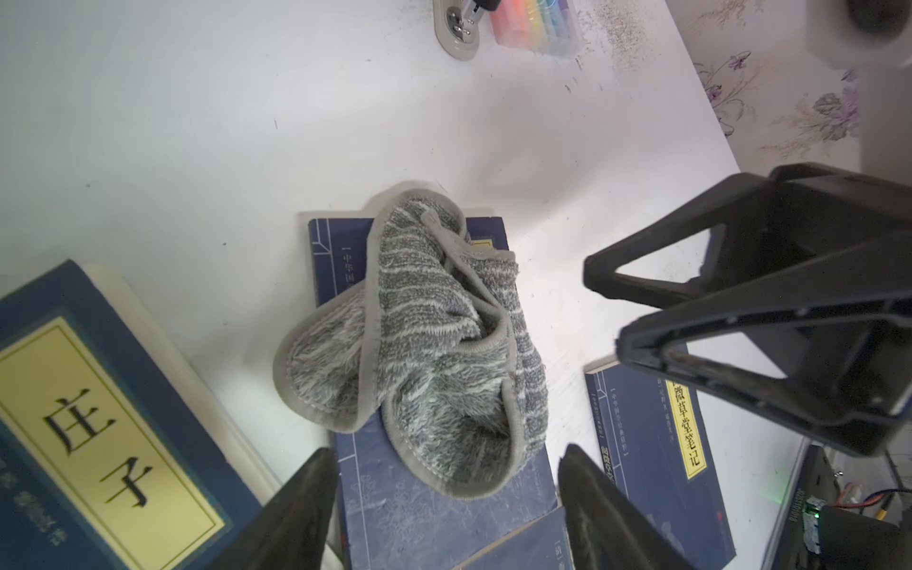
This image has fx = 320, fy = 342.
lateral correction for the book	Left
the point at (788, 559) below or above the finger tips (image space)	Below
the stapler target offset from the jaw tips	0.3 centimeters to the right / 14.3 centimeters up / 23.7 centimeters forward
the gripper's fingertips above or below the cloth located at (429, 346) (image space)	Below
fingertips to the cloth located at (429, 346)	5.6 centimeters
